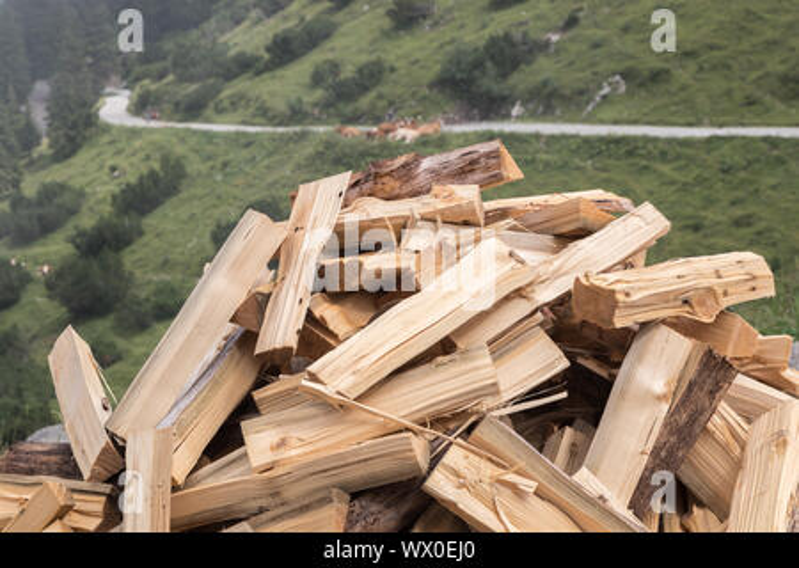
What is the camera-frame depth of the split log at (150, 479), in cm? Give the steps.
Edges: (148, 428), (145, 532)
Physical size across the view ≈ 29.6 cm
Size in pixels = √((148 - 145)² + (532 - 428)²) = 104 px
Focal length ≈ 770 px
Distance = focal length · physical size / size in pixels = 770 · 29.6 / 104 = 219.2 cm
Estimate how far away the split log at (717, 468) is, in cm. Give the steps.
Edges: (726, 402), (701, 503)
Physical size across the view ≈ 35.4 cm
Size in pixels = √((726 - 701)² + (503 - 402)²) = 104 px
Distance = focal length · physical size / size in pixels = 770 · 35.4 / 104 = 262.1 cm
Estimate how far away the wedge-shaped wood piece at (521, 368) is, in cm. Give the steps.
Edges: (484, 405), (566, 356)
Physical size across the view ≈ 32.6 cm
Size in pixels = √((566 - 484)² + (405 - 356)²) = 96 px
Distance = focal length · physical size / size in pixels = 770 · 32.6 / 96 = 261.5 cm
